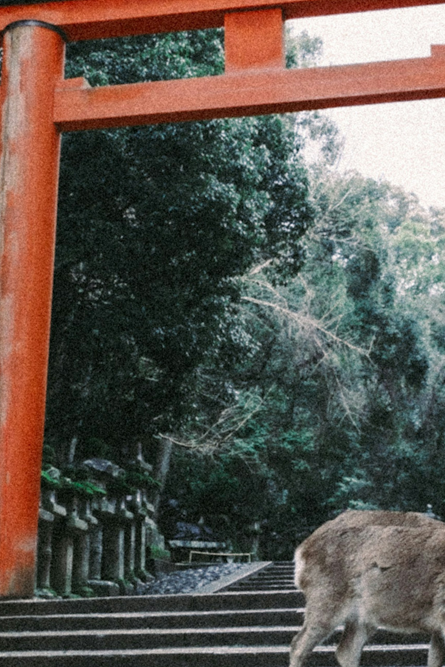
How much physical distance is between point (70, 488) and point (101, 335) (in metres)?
3.48

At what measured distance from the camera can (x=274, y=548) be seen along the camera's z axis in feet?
66.9

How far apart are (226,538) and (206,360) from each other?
6.22m

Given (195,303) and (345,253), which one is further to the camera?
(345,253)

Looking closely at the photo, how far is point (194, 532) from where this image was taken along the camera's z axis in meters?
18.7

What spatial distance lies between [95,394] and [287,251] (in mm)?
6363

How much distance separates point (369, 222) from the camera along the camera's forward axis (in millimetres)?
26576

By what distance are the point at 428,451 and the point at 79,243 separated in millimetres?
15827

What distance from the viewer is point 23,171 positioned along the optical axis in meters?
7.27

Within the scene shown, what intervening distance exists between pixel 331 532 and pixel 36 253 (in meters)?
4.44

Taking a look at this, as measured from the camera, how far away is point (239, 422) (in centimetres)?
1865

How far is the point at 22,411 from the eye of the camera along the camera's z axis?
6640 mm

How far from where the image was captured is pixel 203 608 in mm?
5949

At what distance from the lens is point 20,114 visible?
738cm

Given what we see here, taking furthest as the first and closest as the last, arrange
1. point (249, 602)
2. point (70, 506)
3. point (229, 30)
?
1. point (70, 506)
2. point (229, 30)
3. point (249, 602)

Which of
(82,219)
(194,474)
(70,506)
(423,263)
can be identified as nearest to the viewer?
(70,506)

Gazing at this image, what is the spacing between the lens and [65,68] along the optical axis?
1277 centimetres

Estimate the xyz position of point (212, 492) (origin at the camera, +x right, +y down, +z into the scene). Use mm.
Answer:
(-220, 3619, 20318)

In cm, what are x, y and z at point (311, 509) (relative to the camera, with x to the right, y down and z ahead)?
(221, 441, 2204)

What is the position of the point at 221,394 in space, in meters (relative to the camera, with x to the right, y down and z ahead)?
(0.00, 1.32, 19.44)

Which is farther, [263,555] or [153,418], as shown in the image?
[263,555]

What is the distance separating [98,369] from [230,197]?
10.2ft
